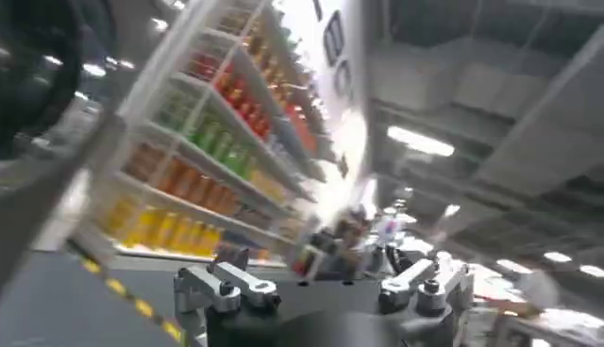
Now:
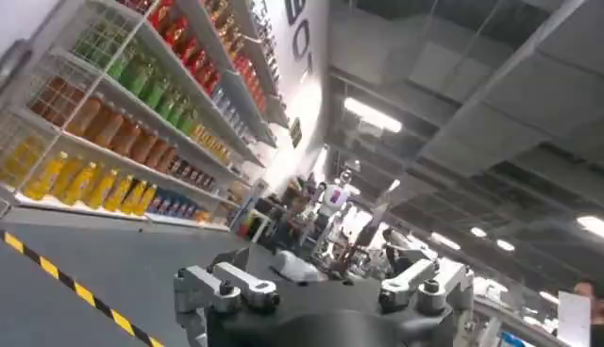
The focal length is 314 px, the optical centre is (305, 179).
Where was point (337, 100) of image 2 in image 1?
[381, 130]
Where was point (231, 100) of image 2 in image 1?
[283, 143]
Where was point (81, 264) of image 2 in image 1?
[166, 305]
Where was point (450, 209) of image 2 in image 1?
[519, 233]
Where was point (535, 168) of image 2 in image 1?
out of view
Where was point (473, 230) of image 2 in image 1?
[550, 255]
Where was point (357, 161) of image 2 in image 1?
[408, 189]
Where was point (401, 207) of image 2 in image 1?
[462, 234]
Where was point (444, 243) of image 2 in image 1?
[517, 271]
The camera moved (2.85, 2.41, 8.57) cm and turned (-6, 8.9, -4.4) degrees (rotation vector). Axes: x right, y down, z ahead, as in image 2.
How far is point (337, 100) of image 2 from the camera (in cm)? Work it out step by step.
In image 1: (381, 130)
Lens distortion: small
With the camera's turn undone = (381, 130) rotated by (6, -8.9, 4.4) degrees = (337, 101)
Shift in y = 101 - 100 = 1 px, too small to triangulate
Depth by eye ~ 734.2 cm
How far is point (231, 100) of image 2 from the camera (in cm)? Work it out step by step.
In image 1: (283, 143)
Lens distortion: small
With the camera's turn undone = (283, 143) rotated by (6, -8.9, 4.4) degrees = (236, 104)
Shift in x = 236 - 231 = 5 px, too small to triangulate
Depth by eye ~ 301.6 cm
